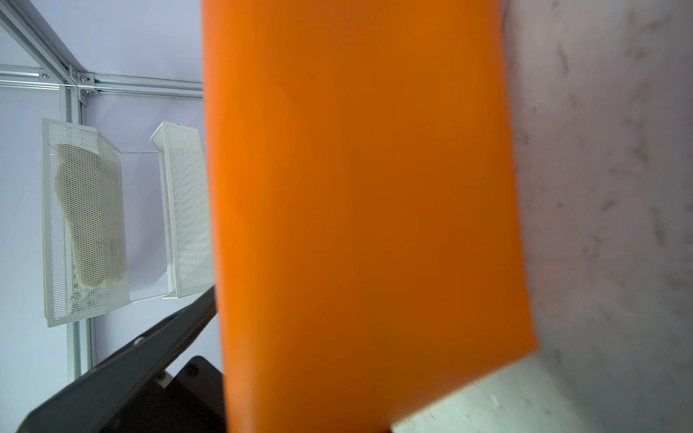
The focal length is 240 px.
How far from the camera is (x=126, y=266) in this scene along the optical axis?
520 millimetres

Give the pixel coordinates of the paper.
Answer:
(360,195)

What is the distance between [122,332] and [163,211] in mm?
251

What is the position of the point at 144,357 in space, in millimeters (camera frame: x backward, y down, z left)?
(-92, 52, 75)

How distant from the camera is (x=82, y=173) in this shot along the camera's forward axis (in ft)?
1.429

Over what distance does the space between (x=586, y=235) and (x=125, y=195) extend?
73.8 cm

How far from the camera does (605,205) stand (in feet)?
0.189

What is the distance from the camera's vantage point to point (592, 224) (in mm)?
60

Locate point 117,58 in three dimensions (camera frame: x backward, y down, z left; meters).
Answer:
(-0.539, -0.311, 0.498)

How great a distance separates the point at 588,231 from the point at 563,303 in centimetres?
2.0

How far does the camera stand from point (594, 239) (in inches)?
2.36

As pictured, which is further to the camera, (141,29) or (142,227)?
(142,227)

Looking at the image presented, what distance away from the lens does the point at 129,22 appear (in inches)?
18.40

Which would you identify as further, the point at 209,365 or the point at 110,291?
the point at 110,291

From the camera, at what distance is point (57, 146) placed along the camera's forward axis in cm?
41.4

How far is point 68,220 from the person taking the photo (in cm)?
40.9

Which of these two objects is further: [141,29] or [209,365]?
[141,29]

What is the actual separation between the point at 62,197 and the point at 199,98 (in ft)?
1.217
